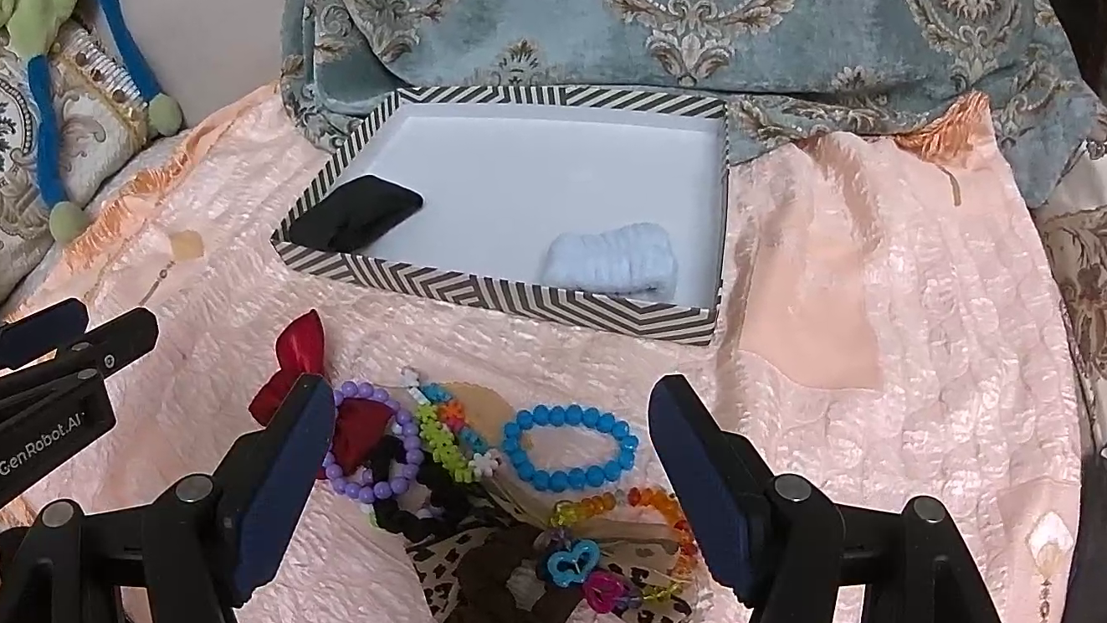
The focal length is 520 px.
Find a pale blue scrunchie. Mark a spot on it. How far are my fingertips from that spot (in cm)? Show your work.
Where the fingertips would meet: pixel (488, 392), depth ≈ 12.9 cm
Pale blue scrunchie: pixel (626, 261), depth ≈ 29.9 cm
Forward = object depth − fingertip depth = 29.9 − 12.9 = 17.0 cm
Right of the fingertips ≈ 8.3 cm
Down from the fingertips ≈ -2.9 cm
Straight-line distance = √(forward² + right² + down²) = √(17.0² + 8.3² + (-2.9)²) = 19.1 cm
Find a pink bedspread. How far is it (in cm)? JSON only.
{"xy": [890, 356], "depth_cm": 24.0}
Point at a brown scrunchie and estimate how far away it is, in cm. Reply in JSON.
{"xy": [486, 616], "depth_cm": 17.9}
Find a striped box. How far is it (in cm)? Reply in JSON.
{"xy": [690, 326], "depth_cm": 27.5}
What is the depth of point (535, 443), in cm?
26.5
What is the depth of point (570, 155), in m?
0.437
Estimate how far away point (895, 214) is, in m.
0.296
